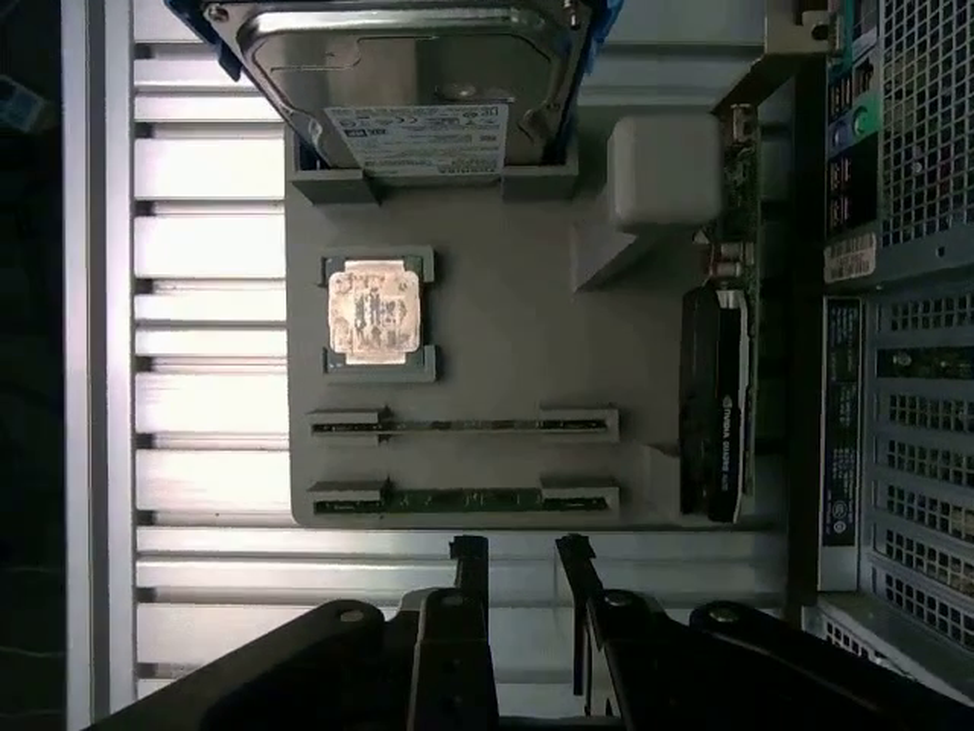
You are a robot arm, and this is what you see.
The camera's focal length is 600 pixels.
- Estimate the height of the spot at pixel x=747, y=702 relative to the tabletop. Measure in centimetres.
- Its height is 20.3 centimeters.
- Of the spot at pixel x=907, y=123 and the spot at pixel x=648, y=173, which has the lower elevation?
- The spot at pixel x=907, y=123 is lower.
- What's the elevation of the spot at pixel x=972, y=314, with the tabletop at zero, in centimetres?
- It's 6.1 centimeters up.
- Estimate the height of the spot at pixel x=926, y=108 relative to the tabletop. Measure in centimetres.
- It's 6.5 centimeters up.
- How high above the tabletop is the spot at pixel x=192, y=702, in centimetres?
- It's 22.2 centimeters up.
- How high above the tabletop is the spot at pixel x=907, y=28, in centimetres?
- Its height is 5.3 centimeters.
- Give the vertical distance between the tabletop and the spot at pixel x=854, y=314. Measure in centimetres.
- It's 0.0 centimeters up.
